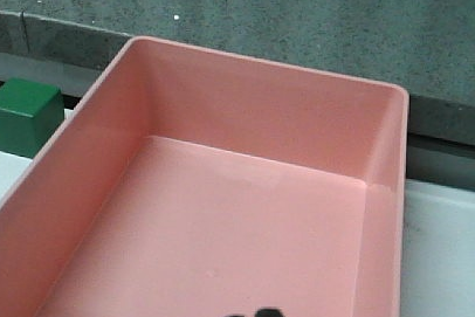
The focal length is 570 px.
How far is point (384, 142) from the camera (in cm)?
49.3
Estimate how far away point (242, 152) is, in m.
0.550
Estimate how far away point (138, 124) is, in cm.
53.1
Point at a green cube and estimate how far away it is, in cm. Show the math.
Position in the image: (23, 112)
Edges: (13, 154), (29, 81)
Size in the image = sqrt((29 - 13)^2 + (154 - 81)^2) = 75 px
Physical size: about 6.8 cm
Depth = focal length * physical size / size in the image = 570 * 6.8 / 75 = 51.7 cm
